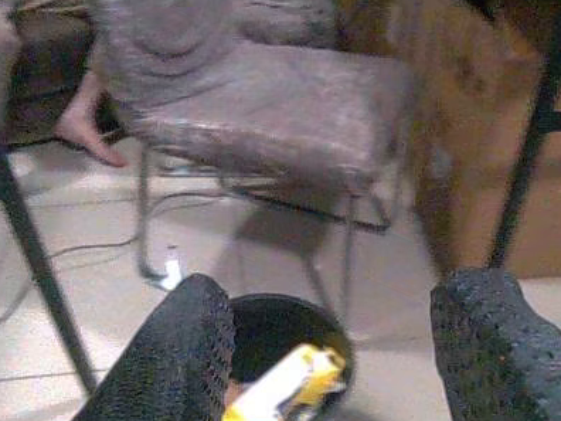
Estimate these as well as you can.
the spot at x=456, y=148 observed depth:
117 centimeters
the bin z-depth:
84 centimeters
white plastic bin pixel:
white plastic bin not visible
